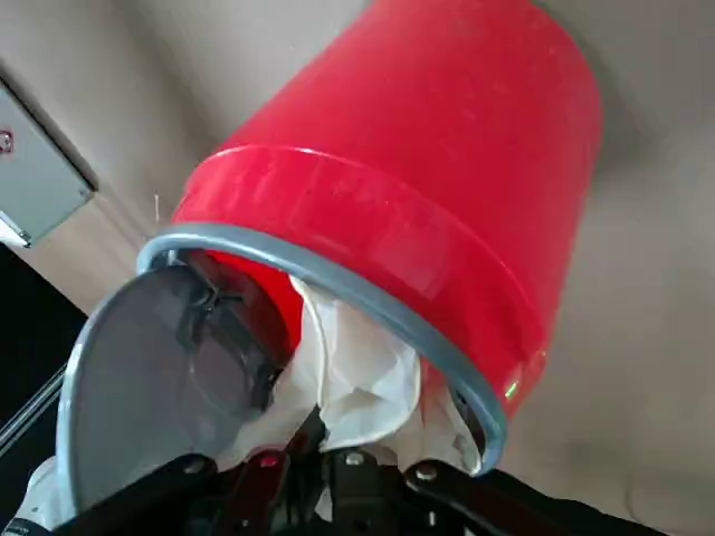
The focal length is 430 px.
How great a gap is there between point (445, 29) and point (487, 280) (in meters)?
0.120

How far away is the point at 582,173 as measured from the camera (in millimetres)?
195

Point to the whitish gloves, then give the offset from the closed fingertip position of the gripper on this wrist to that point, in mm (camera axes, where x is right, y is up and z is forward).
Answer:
[360, 385], offset (9, 18, -20)

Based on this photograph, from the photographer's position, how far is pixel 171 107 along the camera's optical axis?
421 mm

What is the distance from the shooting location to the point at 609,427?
0.495 metres

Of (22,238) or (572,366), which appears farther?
(22,238)

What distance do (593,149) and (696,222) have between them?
117 mm

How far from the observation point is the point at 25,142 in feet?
1.756

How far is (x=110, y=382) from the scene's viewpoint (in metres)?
0.140

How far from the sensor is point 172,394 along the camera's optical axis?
165mm

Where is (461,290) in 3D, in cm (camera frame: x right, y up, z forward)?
(2.9, -0.6, 12.4)

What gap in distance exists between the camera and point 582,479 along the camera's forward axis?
62.6 centimetres

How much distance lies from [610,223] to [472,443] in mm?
232

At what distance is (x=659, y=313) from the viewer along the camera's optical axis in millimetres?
343

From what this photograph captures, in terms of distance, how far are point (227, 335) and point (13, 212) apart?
1.683ft

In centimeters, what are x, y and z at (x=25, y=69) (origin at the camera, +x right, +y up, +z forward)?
(-37.6, 22.6, 48.4)

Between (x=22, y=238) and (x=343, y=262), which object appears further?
(x=22, y=238)
